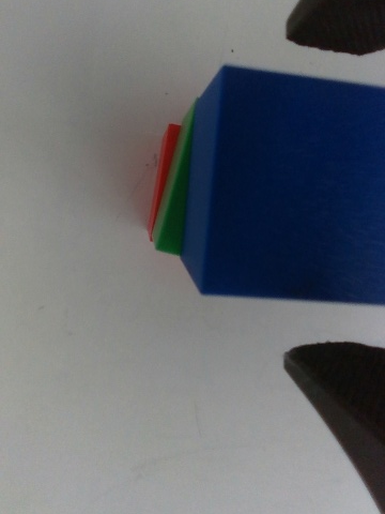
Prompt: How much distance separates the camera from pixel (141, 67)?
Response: 0.235 m.

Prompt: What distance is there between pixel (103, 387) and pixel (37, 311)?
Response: 0.051 m.

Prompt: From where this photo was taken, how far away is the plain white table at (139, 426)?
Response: 0.253 m.

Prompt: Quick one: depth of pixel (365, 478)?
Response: 0.082 m.

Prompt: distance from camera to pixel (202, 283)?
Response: 0.137 m.

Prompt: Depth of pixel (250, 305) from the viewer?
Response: 0.253 m.

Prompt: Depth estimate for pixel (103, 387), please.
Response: 0.250 m.

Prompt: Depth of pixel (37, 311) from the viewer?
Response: 0.243 m.

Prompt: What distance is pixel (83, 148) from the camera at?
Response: 0.236 m.

